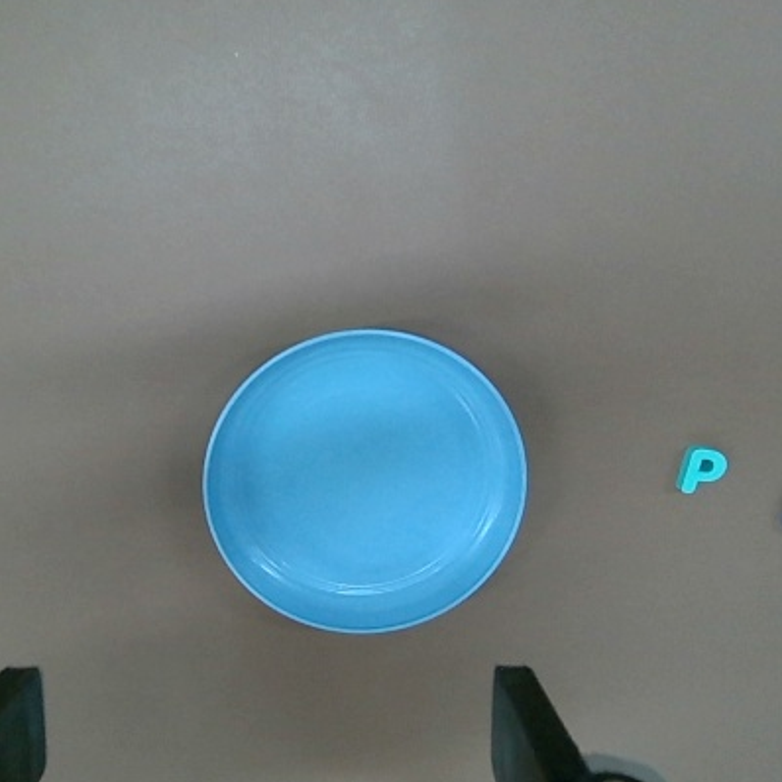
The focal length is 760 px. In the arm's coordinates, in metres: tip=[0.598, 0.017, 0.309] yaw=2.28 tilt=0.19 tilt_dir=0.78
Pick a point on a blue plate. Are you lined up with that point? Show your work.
Blue plate: at (366, 464)
Spot straight below the gripper: (293, 361)
Error right in the image ≈ 0.044 m
Error up in the image ≈ -0.070 m
Image right, in the arm's axes = (cos(yaw), sin(yaw)) = (cos(2.28), sin(2.28)) = (-0.651, 0.759)
Image up, in the arm's axes = (-sin(yaw), cos(yaw)) = (-0.759, -0.651)
Move = error right × image right + error up × image up = 0.044 × (-0.651, 0.759) + (-0.070) × (-0.759, -0.651) = (0.024, 0.079) m
Target = tip + move = (0.598, 0.017) + (0.024, 0.079) = (0.622, 0.096) m
Length of the move = √(0.024² + 0.079²) = 0.083 m
Lined up (within 0.02 m)? 0.083 ≥ 0.02, so no
